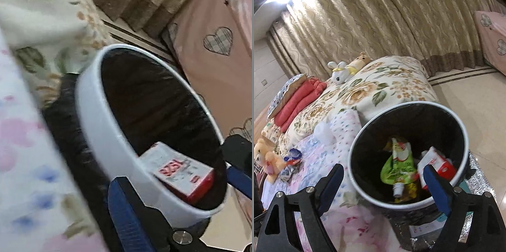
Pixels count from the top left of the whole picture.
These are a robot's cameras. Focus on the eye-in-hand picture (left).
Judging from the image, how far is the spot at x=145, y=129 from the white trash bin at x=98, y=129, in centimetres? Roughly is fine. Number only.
19

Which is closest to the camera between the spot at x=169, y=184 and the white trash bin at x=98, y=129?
white trash bin at x=98, y=129

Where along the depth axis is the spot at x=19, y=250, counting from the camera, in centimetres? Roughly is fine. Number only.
14

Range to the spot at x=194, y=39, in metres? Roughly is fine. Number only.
1.76

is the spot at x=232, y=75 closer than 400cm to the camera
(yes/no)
Yes.

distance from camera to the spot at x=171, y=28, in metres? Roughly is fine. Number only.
1.92

